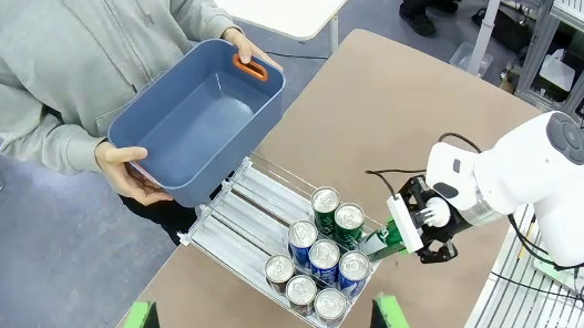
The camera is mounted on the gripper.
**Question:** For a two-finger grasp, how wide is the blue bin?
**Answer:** about 27.3 cm

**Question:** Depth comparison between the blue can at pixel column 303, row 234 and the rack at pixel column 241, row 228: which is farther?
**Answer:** the rack

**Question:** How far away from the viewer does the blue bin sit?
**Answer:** about 76.1 cm

